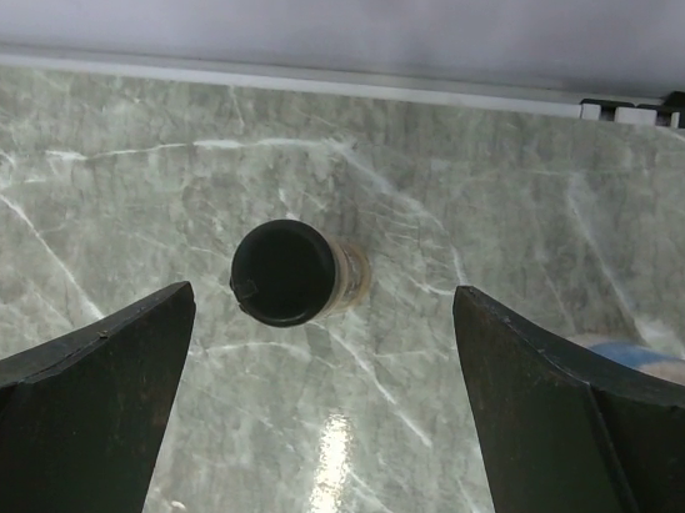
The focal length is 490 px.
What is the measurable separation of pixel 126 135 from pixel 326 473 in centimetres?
24.5

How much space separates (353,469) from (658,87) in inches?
11.26

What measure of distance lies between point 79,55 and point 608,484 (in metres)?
0.386

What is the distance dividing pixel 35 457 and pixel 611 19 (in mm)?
271

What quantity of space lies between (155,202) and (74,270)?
0.236 feet

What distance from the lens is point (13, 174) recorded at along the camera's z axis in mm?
333

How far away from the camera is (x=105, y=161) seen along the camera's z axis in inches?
12.60

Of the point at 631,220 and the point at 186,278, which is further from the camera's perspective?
the point at 186,278

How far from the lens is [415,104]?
28.4 cm

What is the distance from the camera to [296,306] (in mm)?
181

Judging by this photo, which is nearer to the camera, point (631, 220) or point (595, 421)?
point (595, 421)

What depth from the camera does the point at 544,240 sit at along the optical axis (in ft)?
0.877

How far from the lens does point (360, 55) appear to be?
298 millimetres

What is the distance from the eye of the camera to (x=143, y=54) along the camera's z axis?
1.070ft

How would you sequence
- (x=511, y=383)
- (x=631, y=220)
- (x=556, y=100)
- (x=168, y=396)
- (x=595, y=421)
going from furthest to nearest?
(x=556, y=100) > (x=631, y=220) > (x=168, y=396) > (x=511, y=383) > (x=595, y=421)

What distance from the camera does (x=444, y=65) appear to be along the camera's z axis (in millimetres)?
293

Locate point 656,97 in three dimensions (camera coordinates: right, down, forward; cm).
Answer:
(19.4, -9.8, 29.8)

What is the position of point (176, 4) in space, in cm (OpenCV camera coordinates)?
(-9.5, -14.4, 27.3)

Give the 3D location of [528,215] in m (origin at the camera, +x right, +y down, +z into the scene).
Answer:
(0.102, -0.023, 0.269)

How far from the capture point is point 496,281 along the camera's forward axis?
0.889 feet

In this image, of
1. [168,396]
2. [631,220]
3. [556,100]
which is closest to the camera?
[168,396]

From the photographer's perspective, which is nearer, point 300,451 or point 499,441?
point 499,441

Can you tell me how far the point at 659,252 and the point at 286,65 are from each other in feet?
0.791
